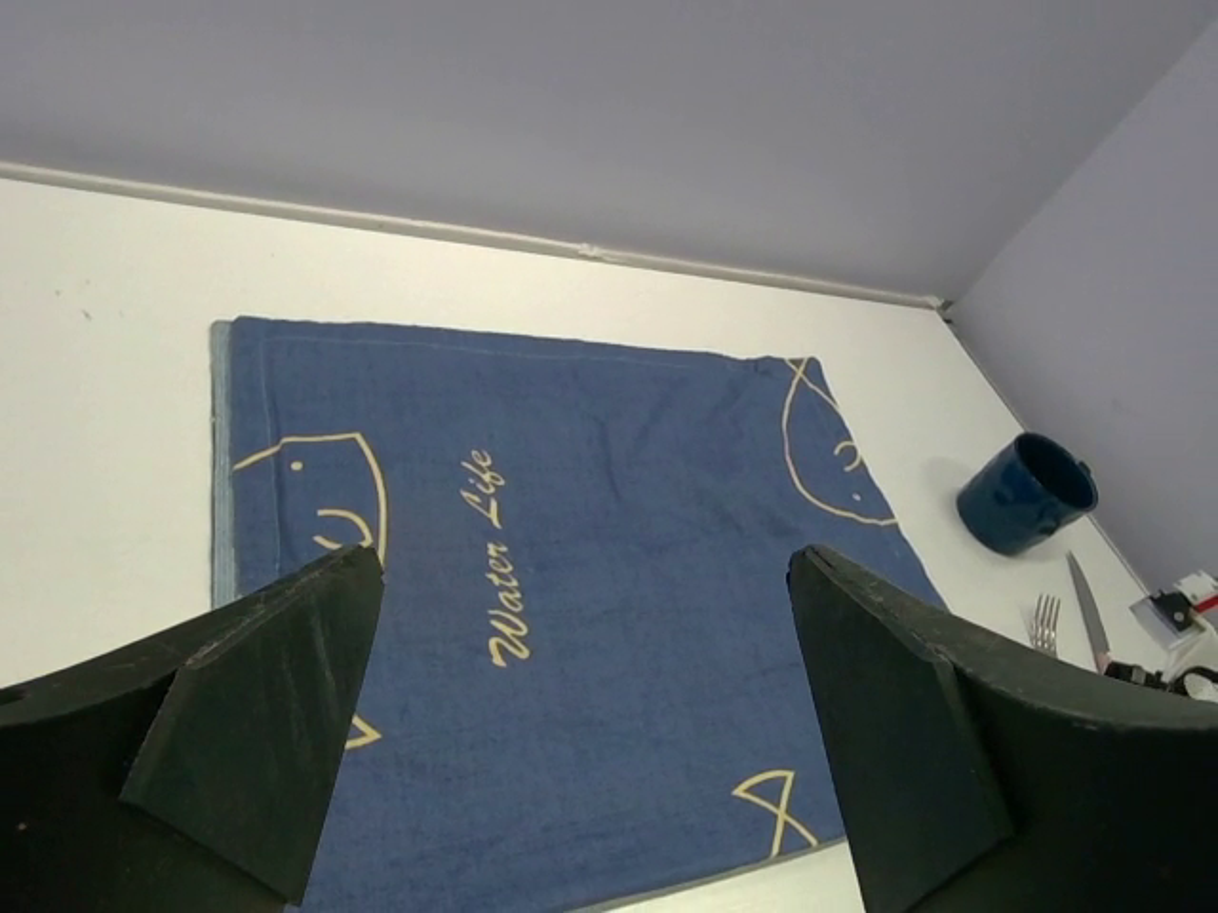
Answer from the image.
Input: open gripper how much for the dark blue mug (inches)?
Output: 3.3 in or so.
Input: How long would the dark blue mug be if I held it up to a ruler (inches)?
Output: Approximately 4.7 in.
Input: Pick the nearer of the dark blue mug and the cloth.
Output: The closer one is the cloth.
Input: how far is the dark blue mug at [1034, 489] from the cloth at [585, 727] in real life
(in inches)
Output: I'd say 18.1 in.
